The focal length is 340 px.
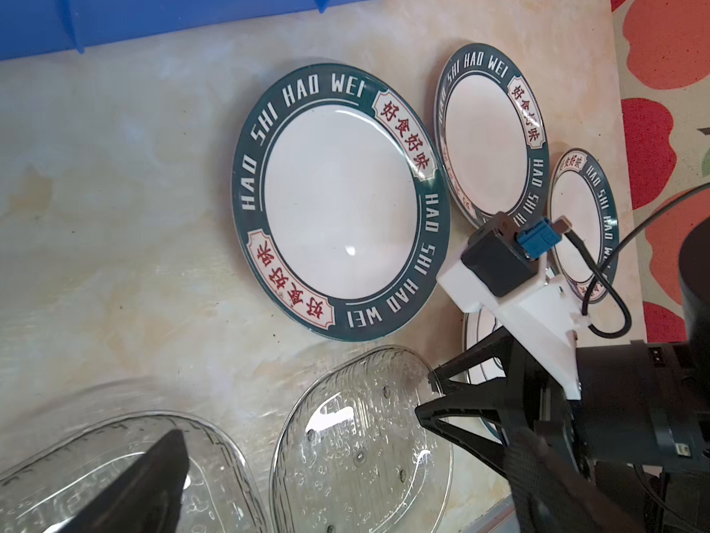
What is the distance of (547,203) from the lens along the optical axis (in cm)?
38.9

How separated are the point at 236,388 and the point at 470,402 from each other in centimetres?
14.2

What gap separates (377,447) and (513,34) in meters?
0.43

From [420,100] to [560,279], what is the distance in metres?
0.20

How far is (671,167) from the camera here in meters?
0.57

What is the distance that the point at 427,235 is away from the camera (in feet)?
0.94

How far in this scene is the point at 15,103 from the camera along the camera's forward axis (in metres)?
0.15

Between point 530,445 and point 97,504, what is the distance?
0.314 feet

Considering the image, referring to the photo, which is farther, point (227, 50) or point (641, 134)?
point (641, 134)

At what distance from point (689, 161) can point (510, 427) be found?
0.63 meters

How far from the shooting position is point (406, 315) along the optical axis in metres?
0.26

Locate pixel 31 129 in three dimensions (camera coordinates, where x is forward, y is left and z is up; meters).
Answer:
(0.157, 0.154, 0.061)

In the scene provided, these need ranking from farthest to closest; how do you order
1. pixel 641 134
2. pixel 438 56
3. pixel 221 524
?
pixel 641 134
pixel 438 56
pixel 221 524

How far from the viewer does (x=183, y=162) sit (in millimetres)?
194

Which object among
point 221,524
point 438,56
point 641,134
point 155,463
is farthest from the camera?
point 641,134

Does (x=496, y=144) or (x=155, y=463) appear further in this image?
(x=496, y=144)

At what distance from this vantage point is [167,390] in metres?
0.19

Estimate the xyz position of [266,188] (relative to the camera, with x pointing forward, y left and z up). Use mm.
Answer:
(213, 56, 46)

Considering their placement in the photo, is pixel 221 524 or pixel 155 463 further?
pixel 221 524

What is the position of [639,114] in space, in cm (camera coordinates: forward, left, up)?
(59.6, -49.9, 25.0)

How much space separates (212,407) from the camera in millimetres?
200

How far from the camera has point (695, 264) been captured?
0.13 m

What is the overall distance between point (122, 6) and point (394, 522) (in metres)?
0.34
